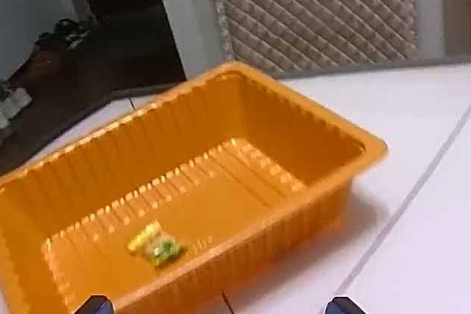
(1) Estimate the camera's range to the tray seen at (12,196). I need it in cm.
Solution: 46.8 centimetres.
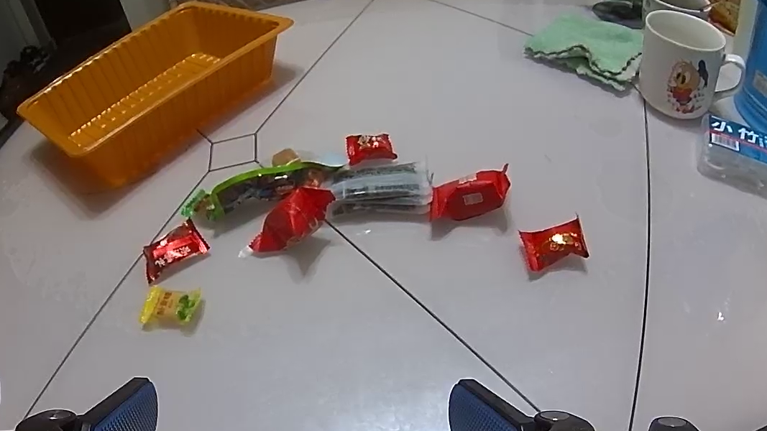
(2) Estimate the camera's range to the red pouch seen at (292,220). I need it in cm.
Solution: 36.5 centimetres.
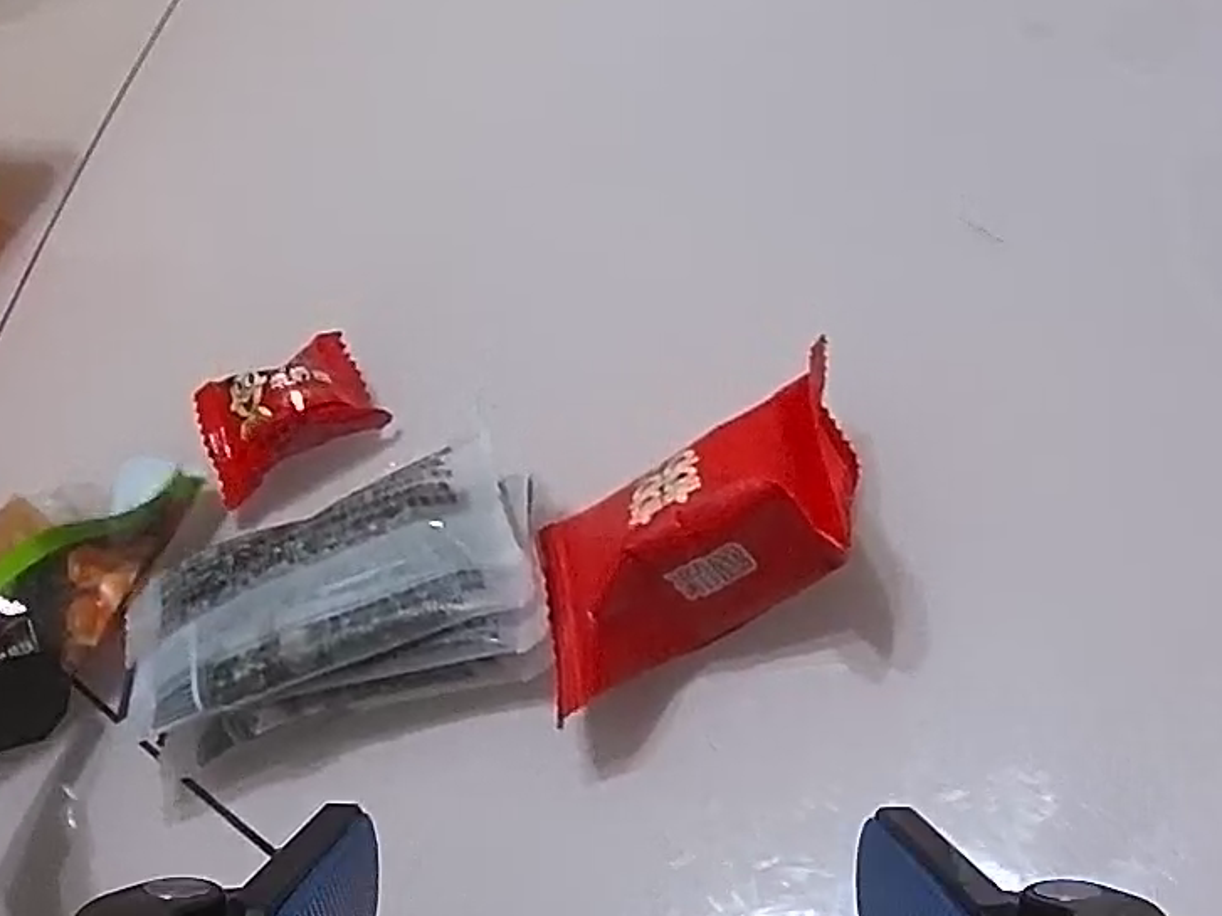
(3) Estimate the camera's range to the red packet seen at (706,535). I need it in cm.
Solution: 19.6 centimetres.
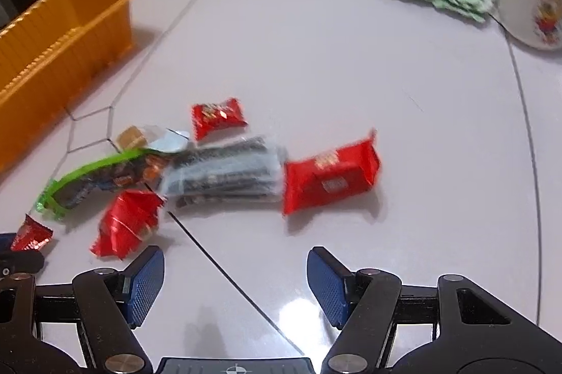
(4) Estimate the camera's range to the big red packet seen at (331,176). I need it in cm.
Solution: 21.2 centimetres.
